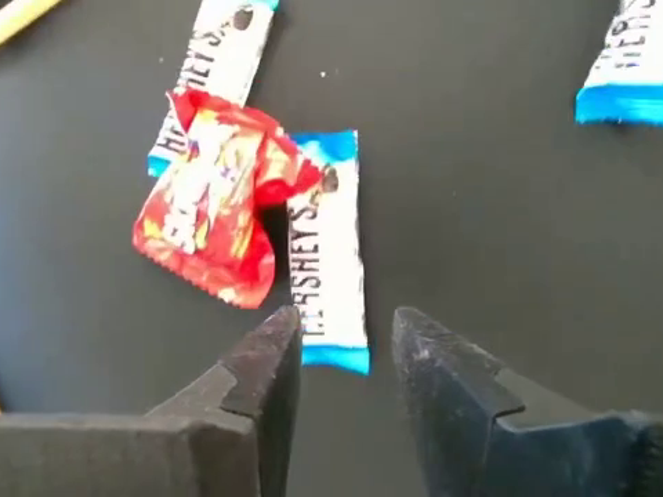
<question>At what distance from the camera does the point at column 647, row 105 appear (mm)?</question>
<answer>I'd estimate 157 mm.</answer>
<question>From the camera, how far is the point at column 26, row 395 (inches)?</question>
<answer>Roughly 8.1 in.</answer>
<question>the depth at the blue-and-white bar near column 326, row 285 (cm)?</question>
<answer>Estimated at 17.8 cm.</answer>
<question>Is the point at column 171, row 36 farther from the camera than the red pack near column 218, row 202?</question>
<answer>yes</answer>
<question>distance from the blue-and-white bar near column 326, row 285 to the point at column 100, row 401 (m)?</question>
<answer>Best guess: 0.121 m.</answer>
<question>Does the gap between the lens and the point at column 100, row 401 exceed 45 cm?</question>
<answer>no</answer>
